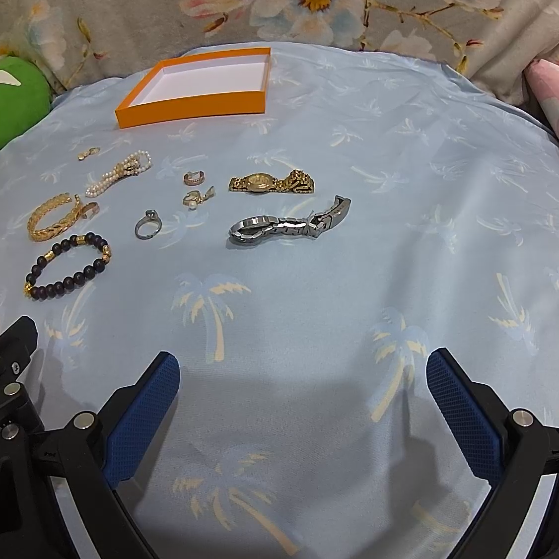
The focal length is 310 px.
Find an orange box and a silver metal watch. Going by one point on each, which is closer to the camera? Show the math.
Orange box: pixel (223, 82), depth ~ 41.6 cm
Silver metal watch: pixel (247, 230), depth ~ 18.9 cm
Compare the depths: 18.9 < 41.6
Closer: silver metal watch
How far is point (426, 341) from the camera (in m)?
0.144
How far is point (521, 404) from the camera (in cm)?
11.9
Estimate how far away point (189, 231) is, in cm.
19.5
